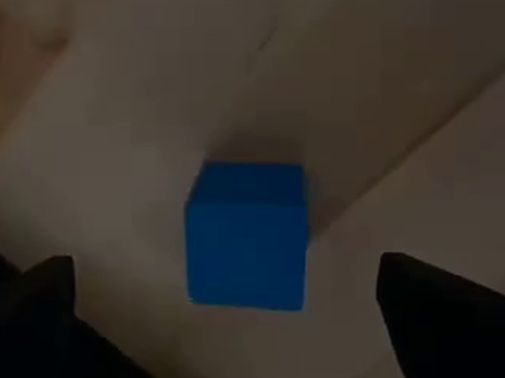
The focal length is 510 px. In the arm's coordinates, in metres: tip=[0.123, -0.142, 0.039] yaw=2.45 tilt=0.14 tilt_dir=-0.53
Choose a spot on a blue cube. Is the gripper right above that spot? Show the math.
Blue cube: at (247, 232)
Going straight down, the gripper lands at: (233, 251)
Offset right in the picture: about 0.003 m
Offset up in the picture: about 0.005 m
Picture right, in the arm's axes = (cos(yaw), sin(yaw)) = (cos(2.45), sin(2.45)) = (-0.770, 0.638)
Picture up, in the arm's axes = (-sin(yaw), cos(yaw)) = (-0.638, -0.770)
Move = offset right * picture right + offset up * picture up = 0.003 * (-0.770, 0.638) + 0.005 * (-0.638, -0.770) = (-0.005, -0.002) m
Goal = tip + move = (0.123, -0.142) + (-0.005, -0.002) = (0.118, -0.144) m
Distance to move = sqrt((-0.005)^2 + (-0.002)^2) = 0.005 m
Lined up (within 0.02 m)? 0.005 < 0.02, so yes
